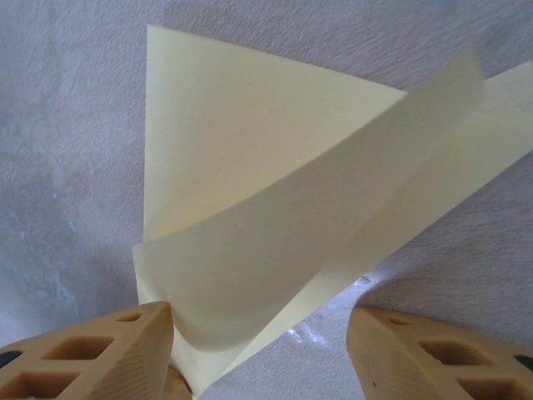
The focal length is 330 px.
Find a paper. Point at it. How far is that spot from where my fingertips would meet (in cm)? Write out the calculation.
Where the fingertips would meet: at (266, 316), depth ≈ 9.4 cm
Paper: at (267, 197), depth ≈ 8.2 cm
Ahead = object depth − fingertip depth = 8.2 − 9.4 = -1.2 cm
Right of the fingertips ≈ 0.0 cm
Down from the fingertips ≈ -3.4 cm
Total distance = √(ahead² + right² + down²) = √((-1.2)² + 0.0² + (-3.4)²) = 3.6 cm
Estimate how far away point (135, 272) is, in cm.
12.2
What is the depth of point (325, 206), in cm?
7.7
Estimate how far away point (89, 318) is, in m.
0.149
